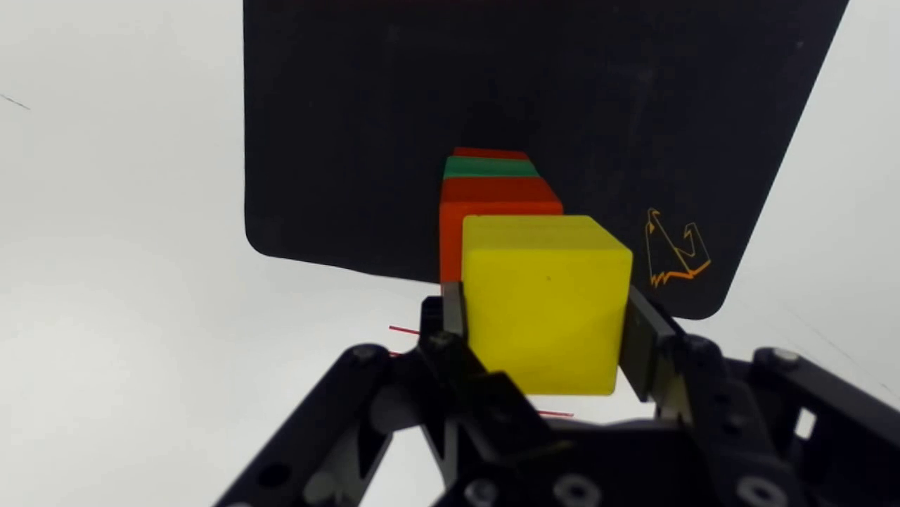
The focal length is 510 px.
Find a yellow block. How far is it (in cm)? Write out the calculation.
Position in the image: (545, 263)
Endpoints: (466, 304), (625, 304)
Span in the image = 625 − 466 = 159 px
Actual span ≈ 4.9 cm
Distance from the camera = focal length × actual span ÷ span in the image = 510 × 4.9 ÷ 159 = 15.7 cm
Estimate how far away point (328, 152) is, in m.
0.356
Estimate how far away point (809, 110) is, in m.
0.337
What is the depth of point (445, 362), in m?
0.119
